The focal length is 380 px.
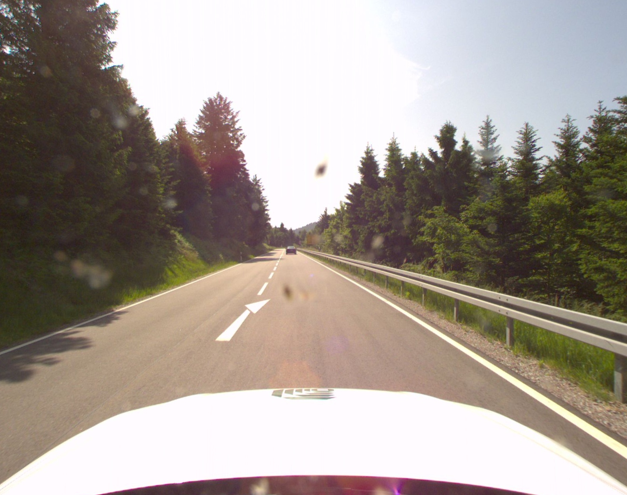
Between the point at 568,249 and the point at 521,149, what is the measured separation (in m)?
7.16

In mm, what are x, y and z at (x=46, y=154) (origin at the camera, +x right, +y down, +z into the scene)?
(-9986, -3411, 13781)

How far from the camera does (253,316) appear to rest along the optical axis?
27.1 feet

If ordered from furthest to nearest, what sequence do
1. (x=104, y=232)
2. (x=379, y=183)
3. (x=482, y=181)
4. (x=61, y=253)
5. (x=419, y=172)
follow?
(x=379, y=183) > (x=419, y=172) > (x=482, y=181) > (x=104, y=232) > (x=61, y=253)

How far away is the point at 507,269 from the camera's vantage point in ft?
63.9

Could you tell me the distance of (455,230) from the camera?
25749mm

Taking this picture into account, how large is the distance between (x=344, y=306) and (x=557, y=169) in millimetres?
23753

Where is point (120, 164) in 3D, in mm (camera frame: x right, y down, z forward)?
(-8392, -3529, 16132)

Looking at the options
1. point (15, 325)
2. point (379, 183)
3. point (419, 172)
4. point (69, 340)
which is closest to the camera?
point (69, 340)

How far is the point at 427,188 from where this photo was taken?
31.2 m

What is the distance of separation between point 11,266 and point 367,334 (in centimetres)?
1120

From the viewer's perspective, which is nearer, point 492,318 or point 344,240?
point 492,318

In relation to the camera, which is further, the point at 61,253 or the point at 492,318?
the point at 61,253

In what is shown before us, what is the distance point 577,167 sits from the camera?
23.2 m

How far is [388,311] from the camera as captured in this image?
8892mm

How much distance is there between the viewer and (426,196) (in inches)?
1230

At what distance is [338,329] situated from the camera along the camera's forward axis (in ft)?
22.8

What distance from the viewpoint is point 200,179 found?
139ft

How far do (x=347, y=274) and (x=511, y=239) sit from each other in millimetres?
8666

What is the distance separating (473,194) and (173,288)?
23.6 m

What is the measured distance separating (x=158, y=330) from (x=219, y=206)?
49636mm

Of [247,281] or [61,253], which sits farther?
[247,281]

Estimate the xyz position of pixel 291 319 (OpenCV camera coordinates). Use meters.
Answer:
(-0.49, 1.49, 8.04)
